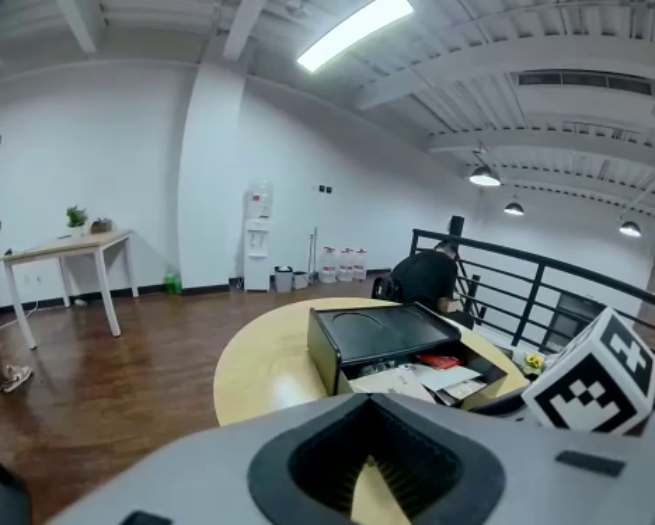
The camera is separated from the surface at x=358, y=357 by 0.257 m.
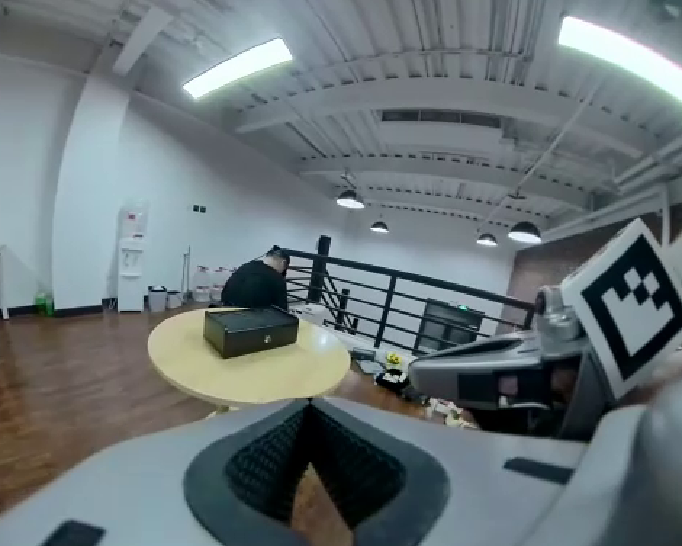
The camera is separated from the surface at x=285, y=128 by 3.172 m.
